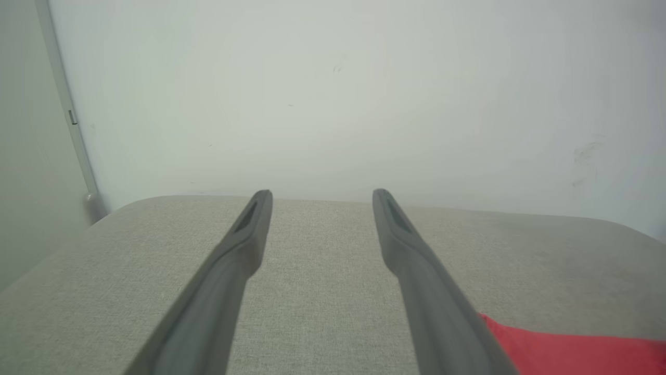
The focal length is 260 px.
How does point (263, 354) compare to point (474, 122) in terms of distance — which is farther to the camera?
point (474, 122)

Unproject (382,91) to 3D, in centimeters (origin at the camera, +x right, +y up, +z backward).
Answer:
(12.1, 21.4, -62.3)

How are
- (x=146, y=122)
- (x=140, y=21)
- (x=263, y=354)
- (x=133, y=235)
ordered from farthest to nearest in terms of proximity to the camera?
(x=146, y=122) > (x=140, y=21) > (x=133, y=235) > (x=263, y=354)

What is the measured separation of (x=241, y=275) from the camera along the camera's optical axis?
0.07 meters

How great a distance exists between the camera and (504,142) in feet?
2.23

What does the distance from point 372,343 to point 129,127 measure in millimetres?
750

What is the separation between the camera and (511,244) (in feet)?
1.34

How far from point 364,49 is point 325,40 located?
0.09 m

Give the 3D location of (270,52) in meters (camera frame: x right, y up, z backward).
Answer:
(-0.142, 0.290, -0.585)

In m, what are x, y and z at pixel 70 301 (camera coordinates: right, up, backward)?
(-0.277, -0.130, -0.254)

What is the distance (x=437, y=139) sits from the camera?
2.209ft

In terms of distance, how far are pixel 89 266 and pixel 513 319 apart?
504mm

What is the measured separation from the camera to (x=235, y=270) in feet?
0.23

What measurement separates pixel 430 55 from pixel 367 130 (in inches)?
8.82

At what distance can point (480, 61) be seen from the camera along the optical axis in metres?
0.60

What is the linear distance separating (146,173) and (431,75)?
791mm

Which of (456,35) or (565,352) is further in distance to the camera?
(456,35)

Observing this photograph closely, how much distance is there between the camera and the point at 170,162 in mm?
686

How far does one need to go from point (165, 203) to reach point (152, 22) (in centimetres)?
41.4

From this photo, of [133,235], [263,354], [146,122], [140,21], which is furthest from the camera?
[146,122]

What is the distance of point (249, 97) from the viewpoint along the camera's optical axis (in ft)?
2.04

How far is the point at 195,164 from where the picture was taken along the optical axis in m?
0.69

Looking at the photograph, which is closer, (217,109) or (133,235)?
(133,235)
